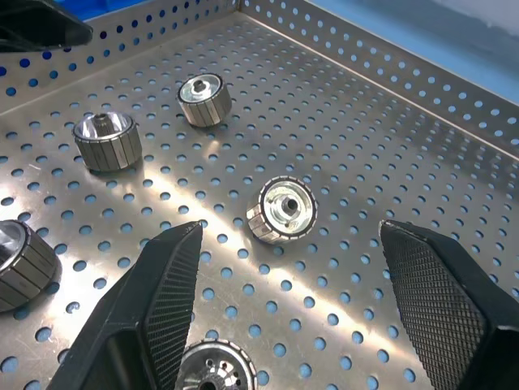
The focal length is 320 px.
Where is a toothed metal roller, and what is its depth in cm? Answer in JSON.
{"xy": [204, 97], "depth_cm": 24.3}
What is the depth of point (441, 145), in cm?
30.6
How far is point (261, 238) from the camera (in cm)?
20.2
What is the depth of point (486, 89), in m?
0.301
